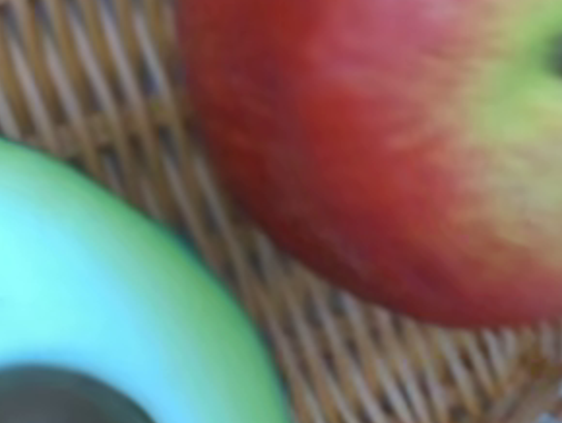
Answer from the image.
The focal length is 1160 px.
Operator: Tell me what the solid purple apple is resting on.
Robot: The apple is red and yellow-green rather than solid purple, and it rests on brown woven wicker.
Operator: distance between the apple at pixel (497, 30) and the spot at (293, 35)? Report lengths in inches.
Robot: 1in
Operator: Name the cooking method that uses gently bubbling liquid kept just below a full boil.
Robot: Simmering
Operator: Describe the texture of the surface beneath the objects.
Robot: It is woven from thin strands in a ribbed wicker pattern.
Operator: As seen in the photo, which lies farther from the camera: the spot at (167, 111) or the spot at (276, 30)?
Robot: The spot at (167, 111)
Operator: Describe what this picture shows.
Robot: A red and yellow-green apple and part of a halved avocado, its cut face tinted pale blue-green with a dark pit, rest on a brown woven wicker surface.
